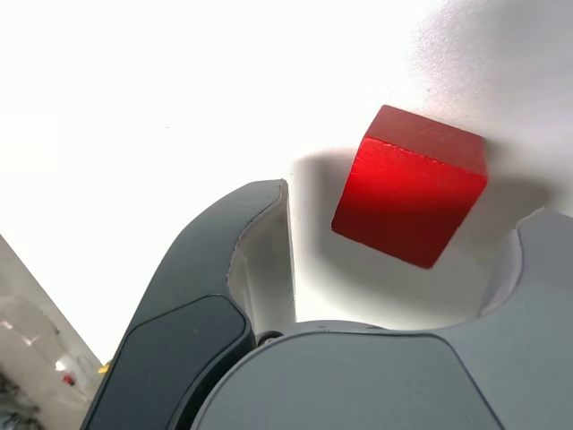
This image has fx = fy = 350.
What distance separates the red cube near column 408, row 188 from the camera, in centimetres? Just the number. 11.4
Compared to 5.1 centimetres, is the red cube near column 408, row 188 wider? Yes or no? No
